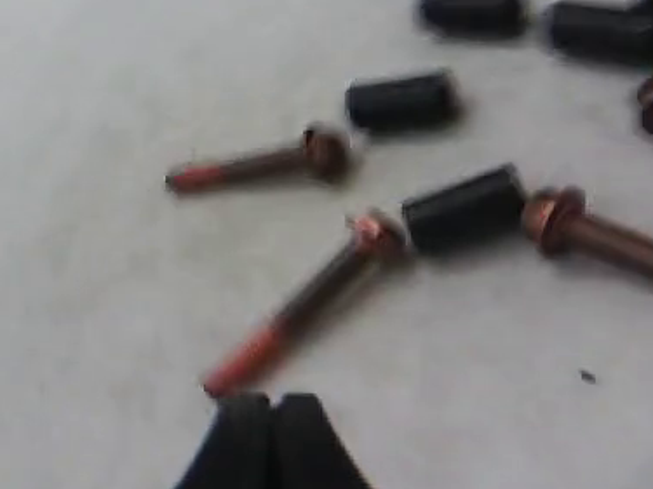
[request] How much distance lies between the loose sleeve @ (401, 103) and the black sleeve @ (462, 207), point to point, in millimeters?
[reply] 54 millimeters
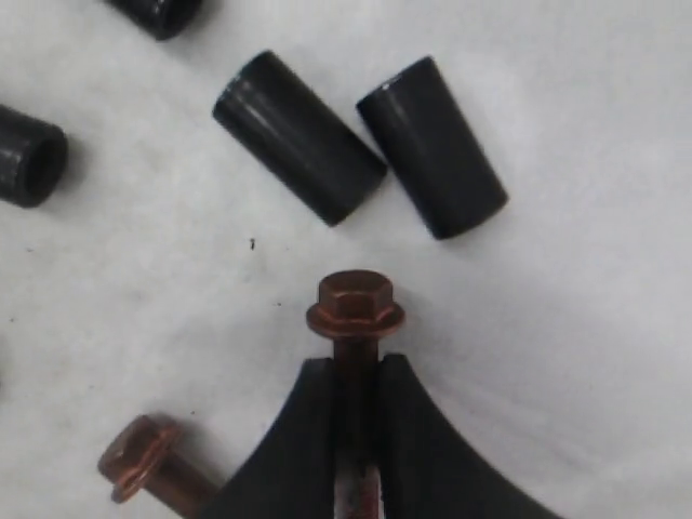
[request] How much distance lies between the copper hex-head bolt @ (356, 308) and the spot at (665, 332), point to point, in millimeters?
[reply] 92 millimeters
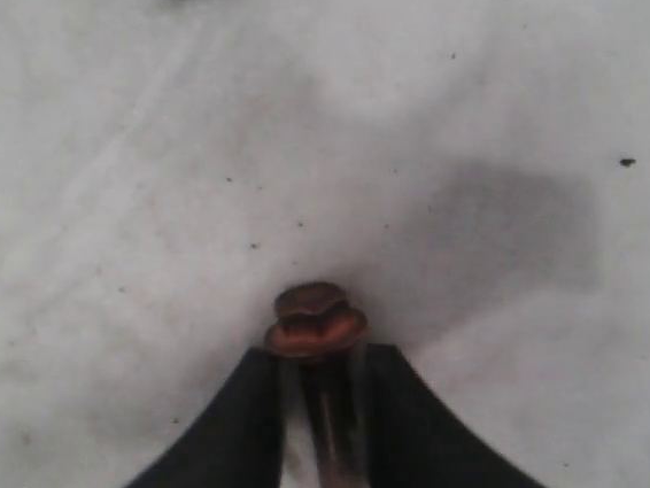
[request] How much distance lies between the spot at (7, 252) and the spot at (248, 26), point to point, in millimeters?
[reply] 64 millimeters
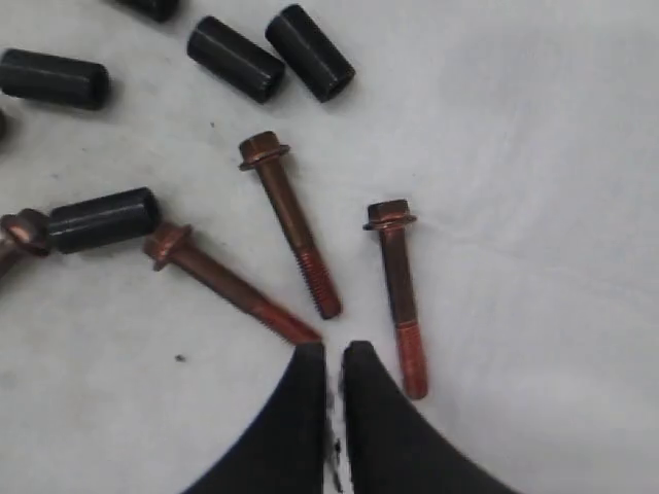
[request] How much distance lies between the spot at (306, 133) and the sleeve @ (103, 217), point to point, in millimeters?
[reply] 80 millimeters
